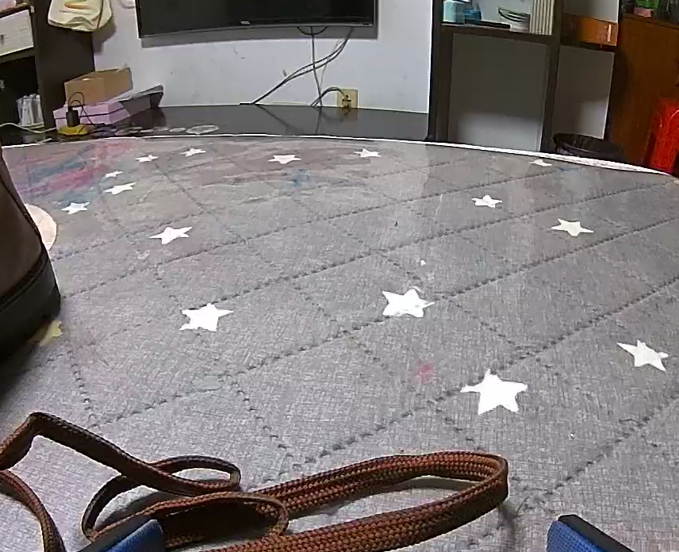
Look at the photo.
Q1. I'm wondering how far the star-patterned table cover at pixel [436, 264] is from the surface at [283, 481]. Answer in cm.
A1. 16.1 cm

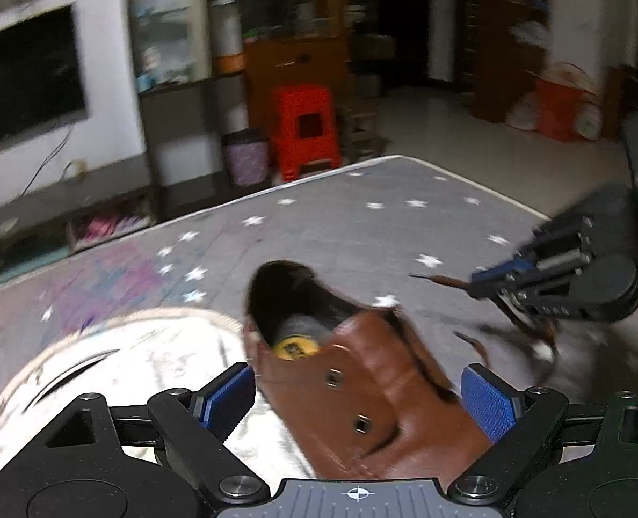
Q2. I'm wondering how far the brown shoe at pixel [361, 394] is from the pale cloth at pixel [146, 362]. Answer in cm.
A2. 22.3 cm

